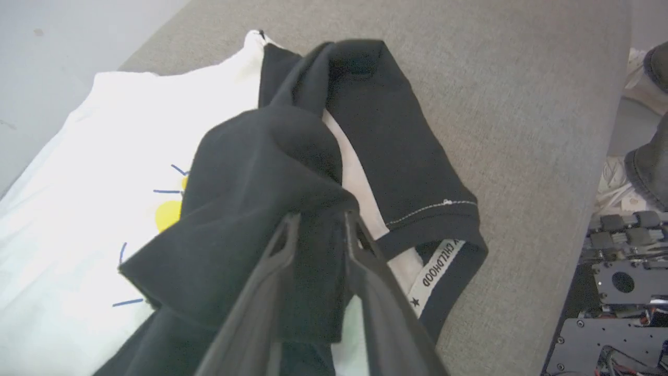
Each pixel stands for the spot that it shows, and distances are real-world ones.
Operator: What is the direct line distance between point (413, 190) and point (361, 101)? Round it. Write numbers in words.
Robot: eight centimetres
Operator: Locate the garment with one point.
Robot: (396, 146)
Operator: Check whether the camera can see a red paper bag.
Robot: no
